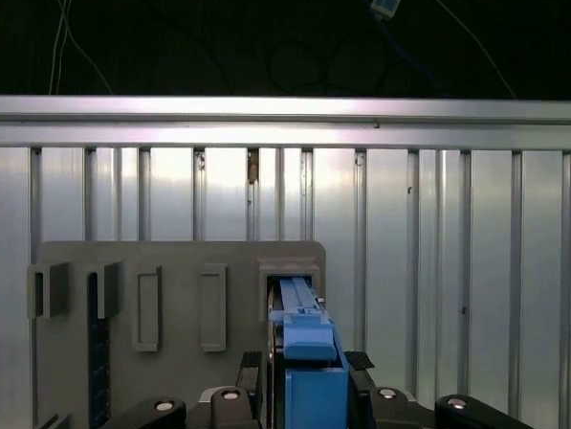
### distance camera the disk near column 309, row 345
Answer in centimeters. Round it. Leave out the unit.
12

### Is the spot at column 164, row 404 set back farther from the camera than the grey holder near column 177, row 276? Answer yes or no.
no

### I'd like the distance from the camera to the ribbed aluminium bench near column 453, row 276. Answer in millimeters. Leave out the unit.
289

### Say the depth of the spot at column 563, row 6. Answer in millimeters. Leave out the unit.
1166

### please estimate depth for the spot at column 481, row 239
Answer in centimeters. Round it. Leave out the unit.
29

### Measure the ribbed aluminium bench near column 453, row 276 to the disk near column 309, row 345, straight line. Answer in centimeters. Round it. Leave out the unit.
21

